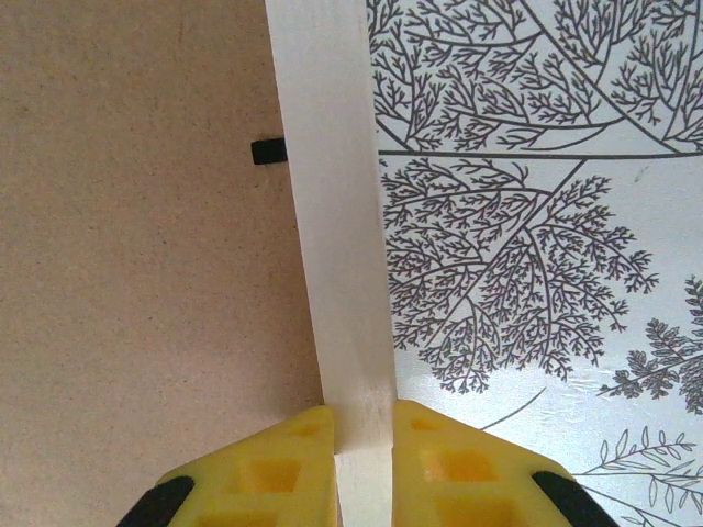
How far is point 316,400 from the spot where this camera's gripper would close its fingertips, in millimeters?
18

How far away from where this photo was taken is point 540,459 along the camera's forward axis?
2.61 inches

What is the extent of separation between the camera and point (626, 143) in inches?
3.33

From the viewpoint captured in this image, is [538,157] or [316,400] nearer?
[538,157]

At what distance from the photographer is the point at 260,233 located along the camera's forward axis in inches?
3.72

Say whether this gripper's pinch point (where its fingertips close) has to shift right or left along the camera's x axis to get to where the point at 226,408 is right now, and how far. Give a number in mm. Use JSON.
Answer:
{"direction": "left", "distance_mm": 34}

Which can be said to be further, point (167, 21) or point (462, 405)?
point (462, 405)

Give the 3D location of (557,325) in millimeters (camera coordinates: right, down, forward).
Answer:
(47, 14, 99)

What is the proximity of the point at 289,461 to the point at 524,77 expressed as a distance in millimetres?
82

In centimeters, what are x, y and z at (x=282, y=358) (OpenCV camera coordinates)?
(-1.7, 2.3, 10.4)

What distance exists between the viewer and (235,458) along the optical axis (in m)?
0.069

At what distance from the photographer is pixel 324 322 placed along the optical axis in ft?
0.296

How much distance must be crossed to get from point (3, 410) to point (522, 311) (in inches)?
5.46

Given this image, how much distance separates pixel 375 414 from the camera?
96 millimetres

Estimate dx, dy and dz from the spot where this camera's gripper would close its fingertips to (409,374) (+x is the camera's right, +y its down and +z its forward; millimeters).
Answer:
(12, -8, 12)

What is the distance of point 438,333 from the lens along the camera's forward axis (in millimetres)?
101

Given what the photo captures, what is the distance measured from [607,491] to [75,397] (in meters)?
0.146

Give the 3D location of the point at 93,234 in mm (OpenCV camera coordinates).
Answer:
(-60, -7, 97)

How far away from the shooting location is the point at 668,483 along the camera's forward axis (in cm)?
11.3

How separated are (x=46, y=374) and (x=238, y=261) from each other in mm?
64

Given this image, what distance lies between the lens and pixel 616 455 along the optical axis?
0.111m

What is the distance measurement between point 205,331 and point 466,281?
0.205 ft

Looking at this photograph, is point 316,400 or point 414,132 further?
point 316,400

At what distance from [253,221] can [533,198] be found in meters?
0.060

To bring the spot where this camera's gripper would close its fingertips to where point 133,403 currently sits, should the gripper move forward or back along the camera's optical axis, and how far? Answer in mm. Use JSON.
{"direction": "forward", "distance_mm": 19}
